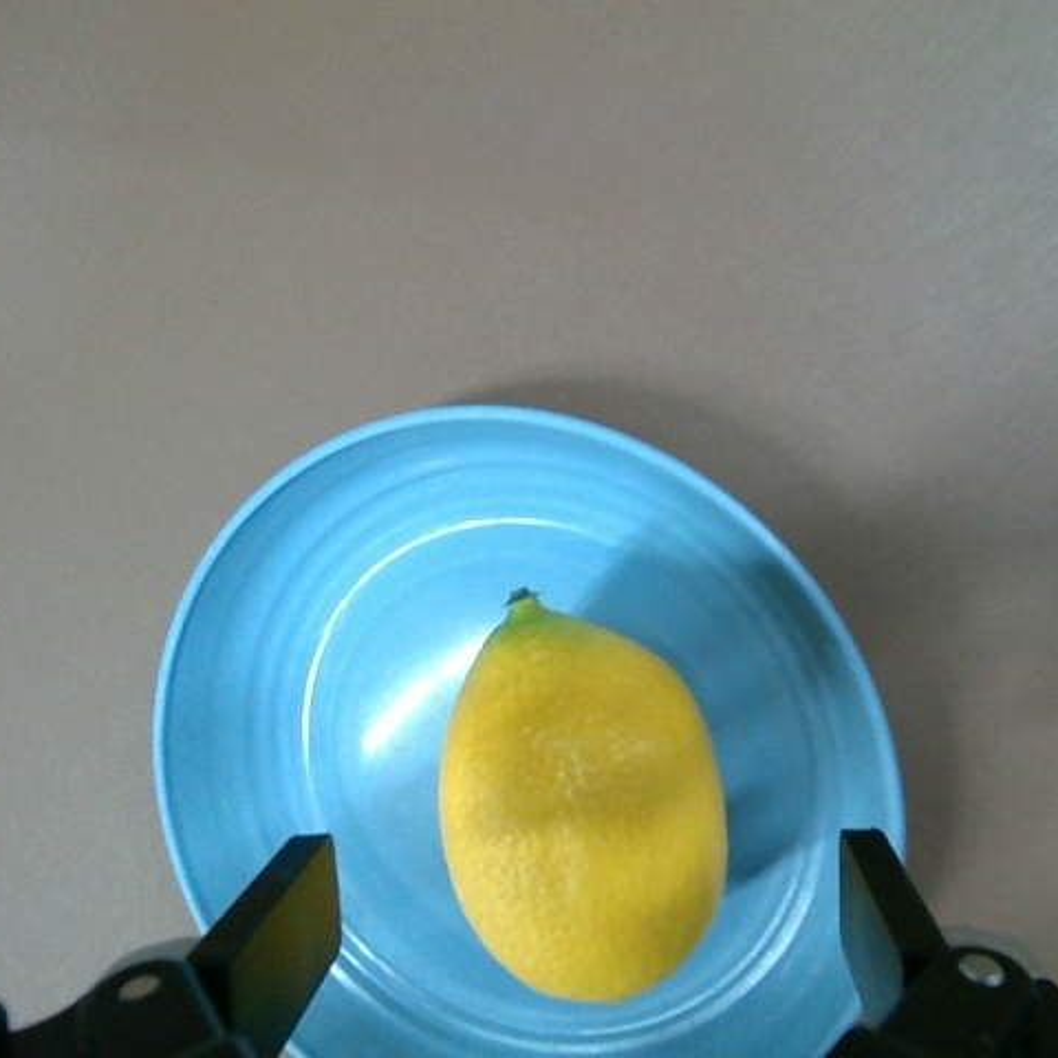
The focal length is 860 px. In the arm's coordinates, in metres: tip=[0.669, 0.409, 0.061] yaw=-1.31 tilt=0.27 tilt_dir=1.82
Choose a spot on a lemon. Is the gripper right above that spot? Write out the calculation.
Lemon: at (583, 803)
Going straight down, the gripper lands at: (590, 842)
Offset right in the picture ≈ -0.001 m
Offset up in the picture ≈ 0.008 m
Picture right, in the arm's axes = (cos(yaw), sin(yaw)) = (cos(-1.31), sin(-1.31)) = (0.258, -0.966)
Picture up, in the arm's axes = (-sin(yaw), cos(yaw)) = (0.966, 0.258)
Move = offset right · picture right + offset up · picture up = -0.001 · (0.258, -0.966) + 0.008 · (0.966, 0.258) = (0.007, 0.003) m
Goal = tip + move = (0.669, 0.409) + (0.007, 0.003) = (0.676, 0.412) m
Distance to move = √(0.007² + 0.003²) = 0.008 m
Lined up (within 0.02 m)? 0.008 < 0.02, so yes
